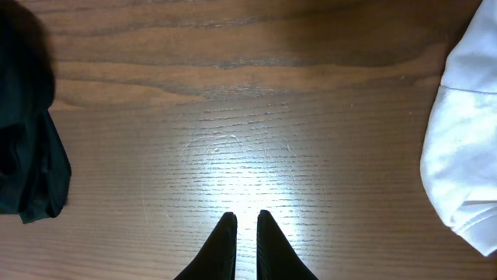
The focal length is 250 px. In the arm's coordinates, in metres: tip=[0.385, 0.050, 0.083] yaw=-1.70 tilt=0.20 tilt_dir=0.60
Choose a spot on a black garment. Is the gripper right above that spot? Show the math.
Black garment: at (35, 167)
Going straight down, the gripper lands at: (264, 151)
Error right in the image ≈ -0.198 m
Error up in the image ≈ -0.025 m
Image right, in the arm's axes = (cos(yaw), sin(yaw)) = (cos(-1.70), sin(-1.70)) = (-0.129, -0.992)
Image up, in the arm's axes = (-sin(yaw), cos(yaw)) = (0.992, -0.129)
Move = error right * image right + error up * image up = -0.198 * (-0.129, -0.992) + (-0.025) * (0.992, -0.129) = (0.001, 0.200) m
New position = tip + move = (0.385, 0.050) + (0.001, 0.200) = (0.386, 0.250) m
Length of the move = sqrt(0.001^2 + 0.200^2) = 0.200 m
Lined up (within 0.02 m)? 0.200 >= 0.02, so no
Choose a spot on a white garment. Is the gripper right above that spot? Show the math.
White garment: at (460, 148)
Going straight down, the gripper lands at: (264, 151)
Error right in the image ≈ 0.119 m
Error up in the image ≈ 0.012 m
Image right, in the arm's axes = (cos(yaw), sin(yaw)) = (cos(-1.70), sin(-1.70)) = (-0.129, -0.992)
Image up, in the arm's axes = (-sin(yaw), cos(yaw)) = (0.992, -0.129)
Move = error right * image right + error up * image up = 0.119 * (-0.129, -0.992) + 0.012 * (0.992, -0.129) = (-0.003, -0.120) m
New position = tip + move = (0.385, 0.050) + (-0.003, -0.120) = (0.382, -0.070) m
Length of the move = sqrt((-0.003)^2 + (-0.120)^2) = 0.120 m
Lined up (within 0.02 m)? 0.120 >= 0.02, so no
